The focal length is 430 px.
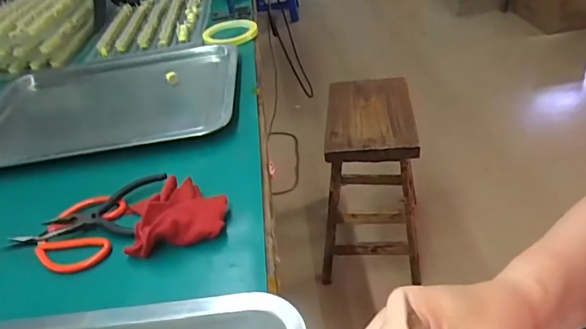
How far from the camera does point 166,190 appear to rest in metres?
0.421

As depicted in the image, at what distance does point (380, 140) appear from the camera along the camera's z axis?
3.051 feet

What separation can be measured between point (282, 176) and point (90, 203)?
44.38 inches

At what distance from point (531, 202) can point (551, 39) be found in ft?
2.750

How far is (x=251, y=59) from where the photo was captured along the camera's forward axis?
2.283 ft

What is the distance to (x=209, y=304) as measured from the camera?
0.311 meters

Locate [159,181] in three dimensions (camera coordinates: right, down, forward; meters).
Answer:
(-0.139, 0.018, 0.451)

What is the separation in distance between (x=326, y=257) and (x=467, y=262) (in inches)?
39.10

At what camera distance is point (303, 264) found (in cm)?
124.5

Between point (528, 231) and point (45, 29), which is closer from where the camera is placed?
point (45, 29)

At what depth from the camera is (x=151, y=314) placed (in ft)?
1.021

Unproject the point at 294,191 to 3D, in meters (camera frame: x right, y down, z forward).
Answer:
(0.005, 0.096, 1.534)

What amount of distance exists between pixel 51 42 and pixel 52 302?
0.525 meters

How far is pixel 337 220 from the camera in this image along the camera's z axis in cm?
107.0

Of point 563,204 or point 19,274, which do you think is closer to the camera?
point 19,274

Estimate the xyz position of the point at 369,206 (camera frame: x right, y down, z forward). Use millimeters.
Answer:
(266, 145, 1500)

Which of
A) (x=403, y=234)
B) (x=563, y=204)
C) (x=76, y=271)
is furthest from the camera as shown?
(x=563, y=204)

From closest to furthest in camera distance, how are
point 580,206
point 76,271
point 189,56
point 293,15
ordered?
point 580,206 < point 76,271 < point 189,56 < point 293,15

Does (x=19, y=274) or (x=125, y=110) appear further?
(x=125, y=110)

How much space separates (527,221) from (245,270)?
1.845 m

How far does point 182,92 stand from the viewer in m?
0.635

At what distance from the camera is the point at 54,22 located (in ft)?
2.493

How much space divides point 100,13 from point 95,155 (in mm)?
475
